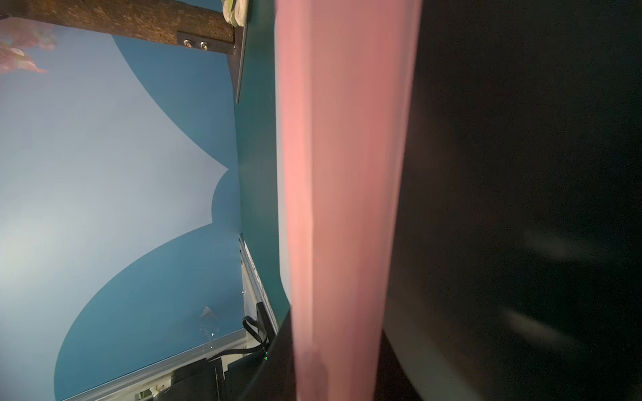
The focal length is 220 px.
From where this photo was taken, how far away is the tree trunk near [121, 20]? Use a full sentence.
Answer: The range from the camera to the tree trunk near [121, 20] is 0.278m.
Depth estimate for the surface at [458, 365], please. Use a full sentence.
Answer: The z-distance from the camera to the surface at [458, 365] is 0.080m.
Which is further off, the surface at [248, 89] or the surface at [119, 131]? Use a full sentence.
Answer: Between the surface at [248, 89] and the surface at [119, 131], the one lying at greater depth is the surface at [119, 131].
